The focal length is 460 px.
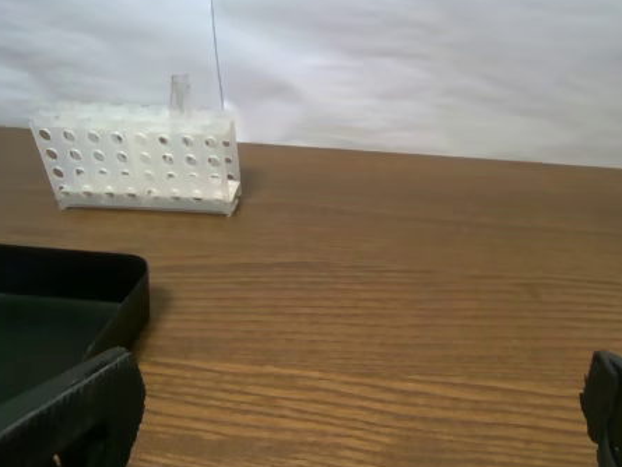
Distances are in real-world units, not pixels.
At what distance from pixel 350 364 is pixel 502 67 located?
42.6 cm

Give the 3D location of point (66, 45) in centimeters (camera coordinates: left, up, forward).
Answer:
(30.5, 23.7, 61.2)

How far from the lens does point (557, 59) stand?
52.6 cm

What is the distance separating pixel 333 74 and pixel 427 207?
0.707 feet

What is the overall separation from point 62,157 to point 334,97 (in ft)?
1.04

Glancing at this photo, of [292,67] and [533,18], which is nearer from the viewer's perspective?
[533,18]

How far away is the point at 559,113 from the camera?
0.56 meters

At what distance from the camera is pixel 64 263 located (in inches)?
14.26

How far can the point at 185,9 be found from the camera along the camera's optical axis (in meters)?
0.57

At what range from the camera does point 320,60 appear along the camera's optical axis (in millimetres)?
574

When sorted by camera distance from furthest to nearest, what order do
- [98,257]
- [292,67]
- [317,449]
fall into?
1. [292,67]
2. [98,257]
3. [317,449]

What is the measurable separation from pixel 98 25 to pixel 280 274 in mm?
417

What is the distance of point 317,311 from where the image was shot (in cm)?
36.4

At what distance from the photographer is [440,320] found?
1.152ft

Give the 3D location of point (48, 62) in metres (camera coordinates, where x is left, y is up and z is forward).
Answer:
(0.336, 0.221, 0.629)

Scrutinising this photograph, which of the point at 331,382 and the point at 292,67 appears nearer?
the point at 331,382

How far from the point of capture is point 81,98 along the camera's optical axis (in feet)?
2.13

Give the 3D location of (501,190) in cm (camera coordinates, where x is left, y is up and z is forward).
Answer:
(-23.0, 5.1, 53.1)

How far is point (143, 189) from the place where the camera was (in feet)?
1.59

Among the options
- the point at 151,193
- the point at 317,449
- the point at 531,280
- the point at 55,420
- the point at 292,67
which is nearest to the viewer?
the point at 55,420

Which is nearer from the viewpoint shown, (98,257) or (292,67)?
(98,257)

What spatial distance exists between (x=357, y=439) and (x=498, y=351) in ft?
0.42

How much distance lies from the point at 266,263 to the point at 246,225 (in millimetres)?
67
